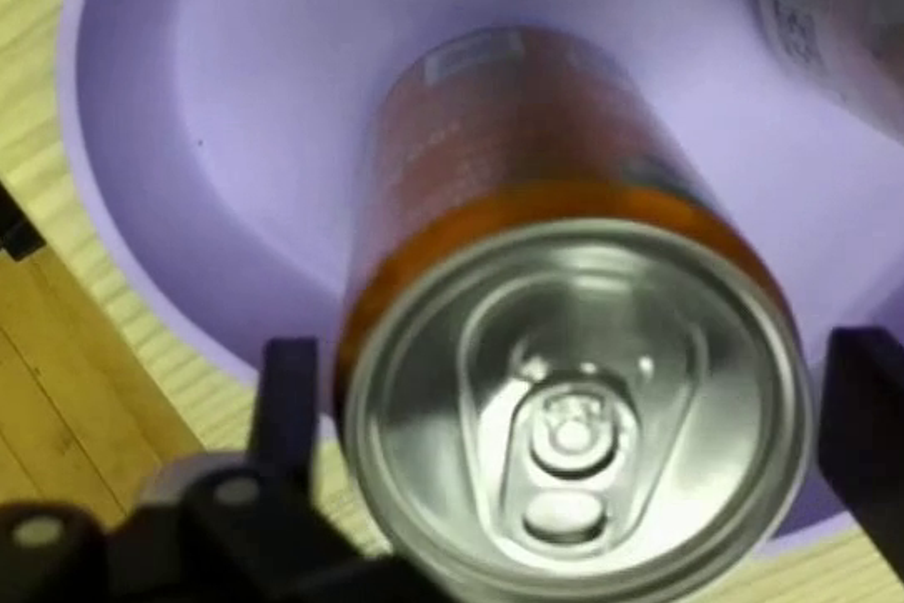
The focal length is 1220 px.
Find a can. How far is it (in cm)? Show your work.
Position in the image: (573, 403)
Opposite edges: (355, 476), (716, 210)
Apparent size = √((716 - 355)² + (476 - 210)²) = 448 px
Real size ≈ 5.2 cm
Depth = focal length × real size / apparent size = 1220 × 5.2 / 448 = 14.2 cm
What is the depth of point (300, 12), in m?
0.227
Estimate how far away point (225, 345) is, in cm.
21.8
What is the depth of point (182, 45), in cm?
22.6
